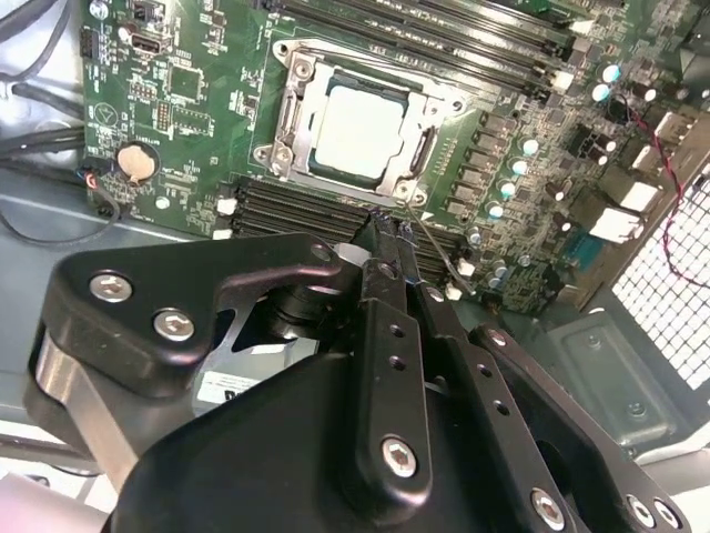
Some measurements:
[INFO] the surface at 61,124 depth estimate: 25.2 cm
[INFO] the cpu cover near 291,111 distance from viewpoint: 22.7 cm
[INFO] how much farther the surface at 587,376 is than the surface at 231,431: 16.1 cm
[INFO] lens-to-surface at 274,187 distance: 25.5 cm
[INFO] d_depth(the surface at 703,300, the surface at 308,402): 12.2 cm
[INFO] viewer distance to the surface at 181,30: 21.2 cm
